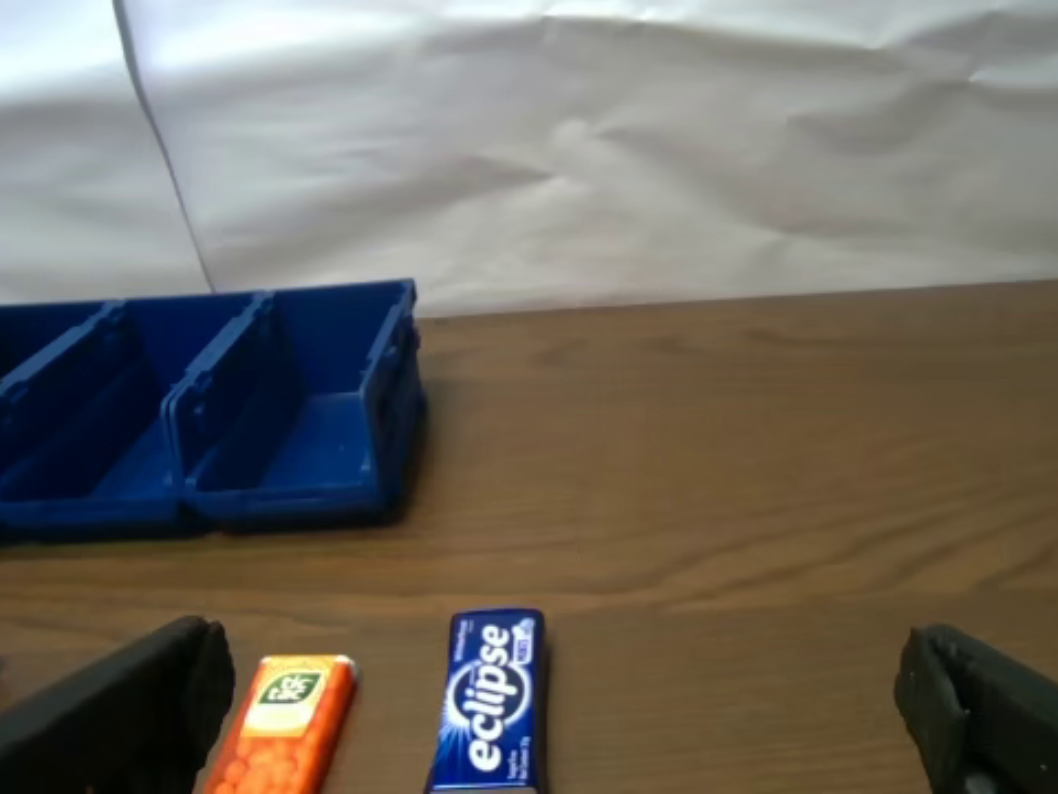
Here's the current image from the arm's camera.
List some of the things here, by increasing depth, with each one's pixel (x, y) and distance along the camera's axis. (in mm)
- orange tic tac box: [283, 739], 257 mm
- blue eclipse mint pack: [494, 693], 261 mm
- blue plastic bin: [309, 402], 485 mm

